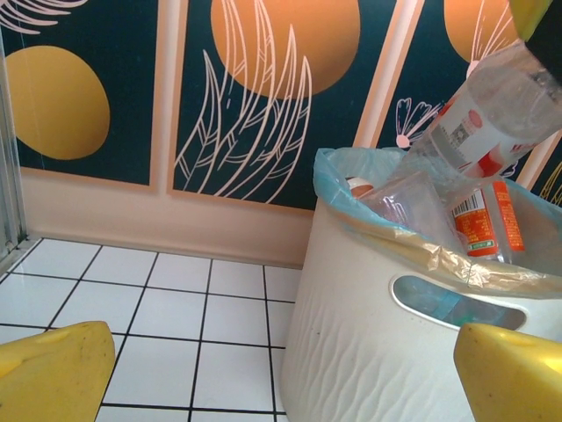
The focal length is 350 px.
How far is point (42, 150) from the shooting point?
0.59 m

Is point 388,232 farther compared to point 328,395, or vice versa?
point 328,395

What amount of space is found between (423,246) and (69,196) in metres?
0.62

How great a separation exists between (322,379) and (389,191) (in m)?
0.19

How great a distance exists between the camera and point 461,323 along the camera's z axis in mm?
249

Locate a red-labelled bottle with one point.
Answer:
(492, 114)

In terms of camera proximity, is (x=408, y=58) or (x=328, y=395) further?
(x=408, y=58)

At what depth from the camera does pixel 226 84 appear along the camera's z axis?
56.3cm

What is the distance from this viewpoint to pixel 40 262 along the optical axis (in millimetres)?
560

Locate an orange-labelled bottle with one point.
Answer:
(479, 224)

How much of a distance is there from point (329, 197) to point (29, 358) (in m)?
0.23

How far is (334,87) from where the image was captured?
57.8cm

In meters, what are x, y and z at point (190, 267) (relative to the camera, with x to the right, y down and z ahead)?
(-0.161, 0.099, 0.627)

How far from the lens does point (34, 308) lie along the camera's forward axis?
477 millimetres

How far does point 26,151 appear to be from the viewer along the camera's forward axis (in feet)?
1.92

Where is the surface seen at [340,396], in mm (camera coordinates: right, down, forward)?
(58, 174, 326)

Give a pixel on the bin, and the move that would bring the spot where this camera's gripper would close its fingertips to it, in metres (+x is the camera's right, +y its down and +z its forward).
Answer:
[369, 334], offset (0.072, 0.065, 0.188)

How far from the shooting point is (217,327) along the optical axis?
516 mm

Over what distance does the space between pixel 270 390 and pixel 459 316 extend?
11.15 inches

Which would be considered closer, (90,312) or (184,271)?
(90,312)
